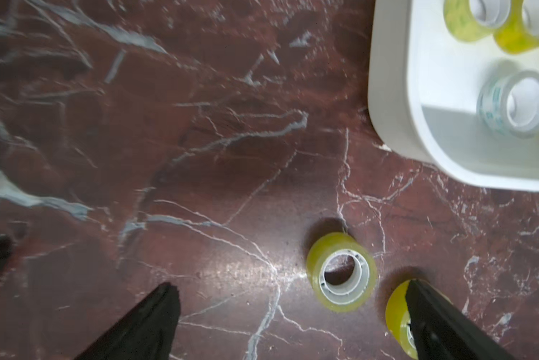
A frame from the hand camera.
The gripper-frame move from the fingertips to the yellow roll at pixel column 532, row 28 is eighteen centimetres to the right, nine centimetres up and fourteen centimetres forward.
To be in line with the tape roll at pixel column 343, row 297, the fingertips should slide four centimetres to the right.
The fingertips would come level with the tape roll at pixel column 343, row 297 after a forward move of four centimetres.
